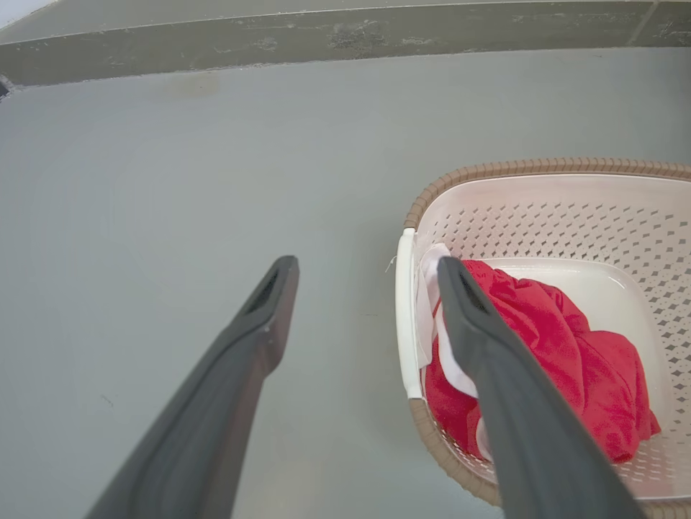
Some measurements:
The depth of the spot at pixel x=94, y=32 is 48cm.
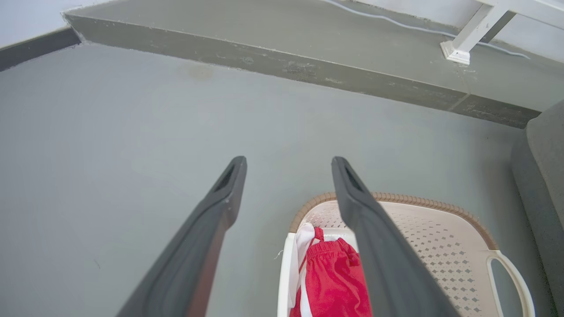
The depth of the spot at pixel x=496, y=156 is 53cm.
